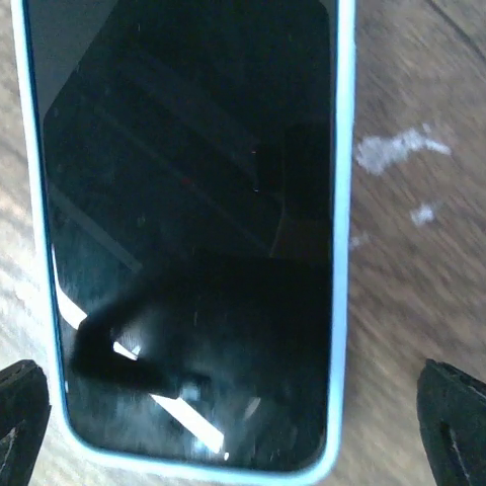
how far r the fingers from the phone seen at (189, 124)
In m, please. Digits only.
0.06
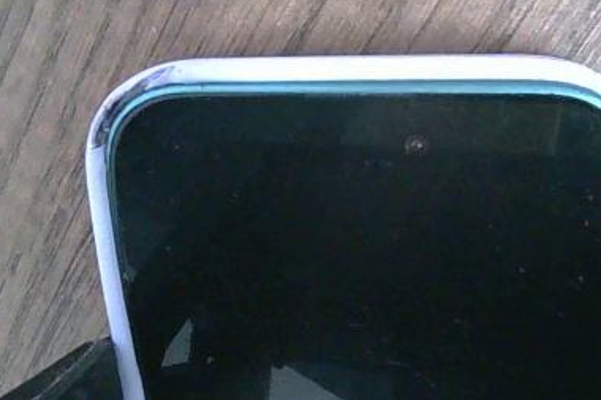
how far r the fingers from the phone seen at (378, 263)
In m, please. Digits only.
0.02
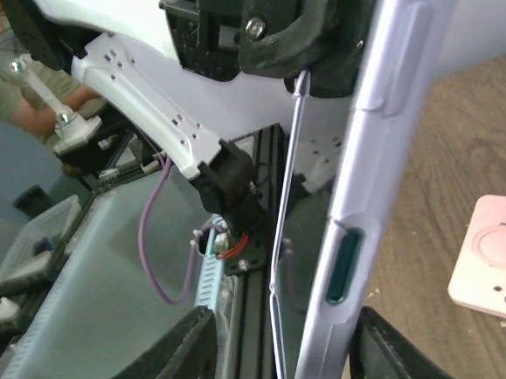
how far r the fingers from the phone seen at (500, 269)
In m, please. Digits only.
0.34
